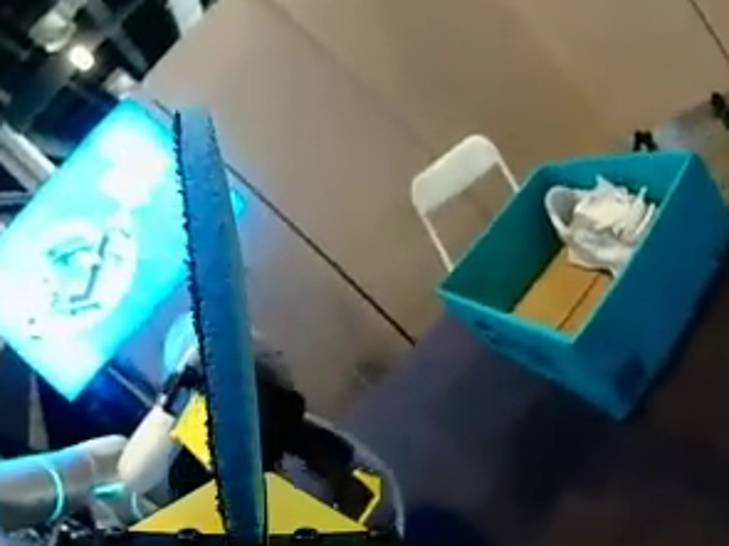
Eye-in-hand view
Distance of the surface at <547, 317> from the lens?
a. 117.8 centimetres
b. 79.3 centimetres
b
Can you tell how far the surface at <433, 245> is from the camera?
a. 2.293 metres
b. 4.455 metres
a
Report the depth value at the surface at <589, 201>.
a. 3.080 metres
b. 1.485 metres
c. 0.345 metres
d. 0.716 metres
d
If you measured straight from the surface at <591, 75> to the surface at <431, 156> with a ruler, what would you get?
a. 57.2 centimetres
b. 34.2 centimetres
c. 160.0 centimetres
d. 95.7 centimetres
d
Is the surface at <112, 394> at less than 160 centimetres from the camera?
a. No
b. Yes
a
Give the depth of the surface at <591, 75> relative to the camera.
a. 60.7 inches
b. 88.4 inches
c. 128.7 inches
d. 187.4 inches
b
